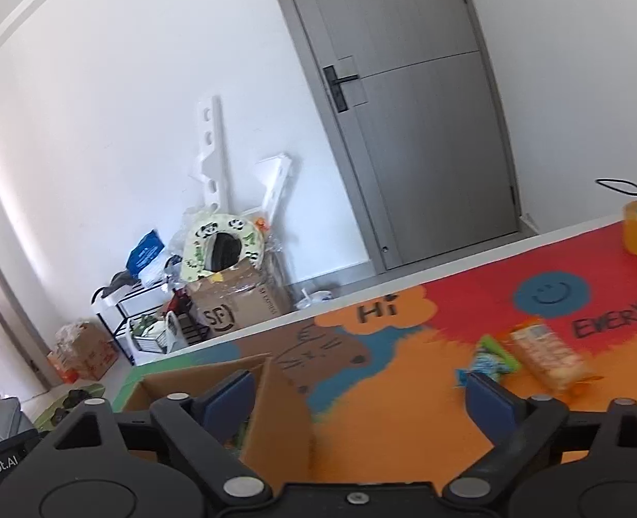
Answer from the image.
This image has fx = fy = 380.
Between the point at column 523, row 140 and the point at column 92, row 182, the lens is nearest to the point at column 523, row 140.
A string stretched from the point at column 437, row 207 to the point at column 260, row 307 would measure 3.4 feet.
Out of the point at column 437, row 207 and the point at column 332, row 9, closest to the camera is the point at column 332, row 9.
